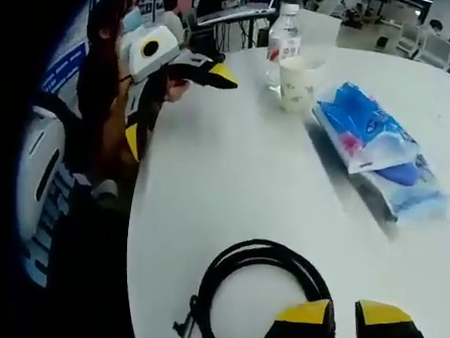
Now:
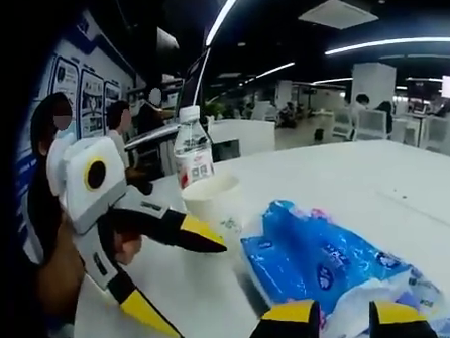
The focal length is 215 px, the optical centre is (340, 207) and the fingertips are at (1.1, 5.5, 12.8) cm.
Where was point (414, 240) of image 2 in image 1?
[432, 144]
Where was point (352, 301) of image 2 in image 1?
[383, 141]
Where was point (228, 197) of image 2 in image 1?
[318, 72]
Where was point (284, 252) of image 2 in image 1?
[346, 113]
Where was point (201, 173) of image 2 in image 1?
[290, 52]
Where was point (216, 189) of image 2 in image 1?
[307, 65]
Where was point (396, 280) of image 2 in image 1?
[409, 150]
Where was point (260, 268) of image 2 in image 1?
[333, 117]
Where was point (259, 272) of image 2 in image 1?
[330, 120]
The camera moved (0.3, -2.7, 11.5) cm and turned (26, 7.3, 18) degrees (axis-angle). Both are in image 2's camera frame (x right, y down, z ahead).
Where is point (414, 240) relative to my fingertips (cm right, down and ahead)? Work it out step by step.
Match in image 1: (432, 144)
Lens distortion: too large to triangulate
Depth ≈ 28.2 cm
Right of the camera ≈ 10.1 cm
Down from the camera ≈ 4.6 cm
Offset = (right, down, depth) - fingertips = (10.1, 4.6, 28.2) - (1.1, 5.5, 12.8) = (9.0, -0.9, 15.4) cm
Would the fingertips close on that exact spot? no
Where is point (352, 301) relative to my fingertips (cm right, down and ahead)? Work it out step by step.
Match in image 1: (383, 141)
Lens distortion: too large to triangulate
Depth ≈ 11.6 cm
Right of the camera ≈ 0.7 cm
Down from the camera ≈ 5.4 cm
Offset = (right, down, depth) - fingertips = (0.7, 5.4, 11.6) - (1.1, 5.5, 12.8) = (-0.4, -0.1, -1.2) cm
Would the fingertips close on that exact spot? yes
